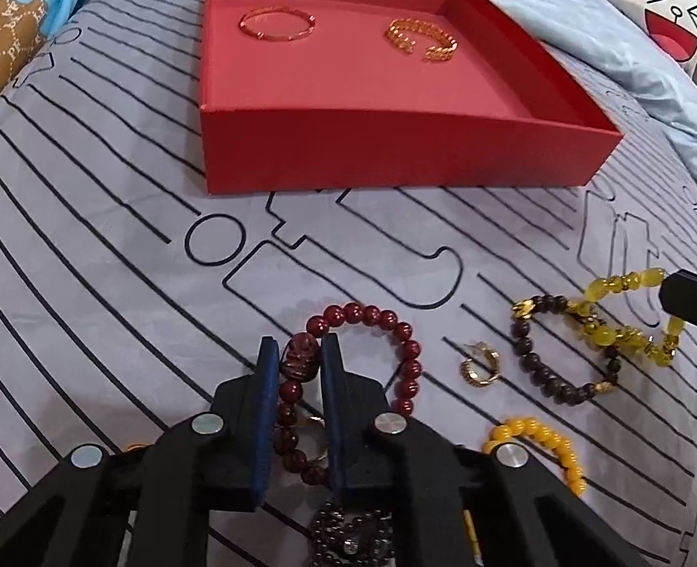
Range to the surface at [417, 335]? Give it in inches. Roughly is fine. roughly 6 inches
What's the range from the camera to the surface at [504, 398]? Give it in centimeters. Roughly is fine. roughly 16 centimeters
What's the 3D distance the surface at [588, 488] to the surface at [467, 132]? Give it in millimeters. roughly 174 millimeters
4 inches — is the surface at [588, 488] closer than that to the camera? no
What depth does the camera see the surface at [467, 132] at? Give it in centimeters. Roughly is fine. roughly 16 centimeters
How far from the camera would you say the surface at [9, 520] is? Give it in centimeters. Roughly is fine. roughly 4 centimeters
